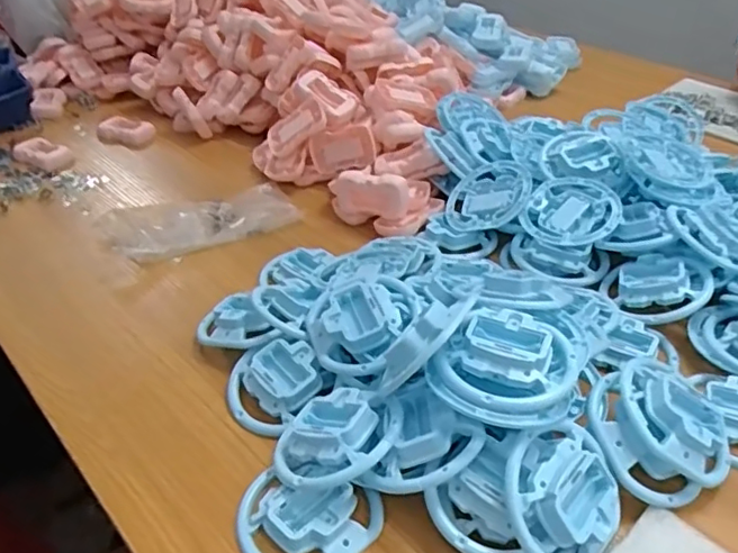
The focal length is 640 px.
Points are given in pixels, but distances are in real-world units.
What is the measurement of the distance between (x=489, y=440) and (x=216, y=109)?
2.399 ft

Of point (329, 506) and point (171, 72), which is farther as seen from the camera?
point (171, 72)

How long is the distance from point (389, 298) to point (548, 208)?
0.816 ft

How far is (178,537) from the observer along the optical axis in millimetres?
463

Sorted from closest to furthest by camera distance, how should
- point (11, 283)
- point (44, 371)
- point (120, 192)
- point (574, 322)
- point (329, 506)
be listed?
point (329, 506) < point (574, 322) < point (44, 371) < point (11, 283) < point (120, 192)

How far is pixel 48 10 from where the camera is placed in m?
1.25

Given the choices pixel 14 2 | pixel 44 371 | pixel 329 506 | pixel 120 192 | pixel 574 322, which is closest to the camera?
pixel 329 506

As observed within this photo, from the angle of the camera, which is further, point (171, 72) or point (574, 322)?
point (171, 72)

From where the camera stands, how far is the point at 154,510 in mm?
483

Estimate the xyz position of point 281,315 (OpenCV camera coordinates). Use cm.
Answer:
(-8.1, 3.6, 59.3)

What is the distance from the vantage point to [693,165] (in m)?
0.71

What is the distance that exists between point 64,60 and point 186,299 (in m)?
0.69

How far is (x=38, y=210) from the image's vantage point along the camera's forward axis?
823 millimetres

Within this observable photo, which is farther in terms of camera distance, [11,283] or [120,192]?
[120,192]

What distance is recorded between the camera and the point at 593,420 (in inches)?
18.94

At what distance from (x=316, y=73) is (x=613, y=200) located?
0.43 meters

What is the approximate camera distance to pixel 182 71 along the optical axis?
1.02 metres

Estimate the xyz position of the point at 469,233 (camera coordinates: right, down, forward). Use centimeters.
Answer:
(11.4, -4.9, 72.7)

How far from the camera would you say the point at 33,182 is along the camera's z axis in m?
0.88

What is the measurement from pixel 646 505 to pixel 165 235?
0.57m

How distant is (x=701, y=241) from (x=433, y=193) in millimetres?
316

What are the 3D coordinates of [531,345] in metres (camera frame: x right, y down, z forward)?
(0.117, 0.050, 0.462)

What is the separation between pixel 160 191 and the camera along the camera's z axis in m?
0.87
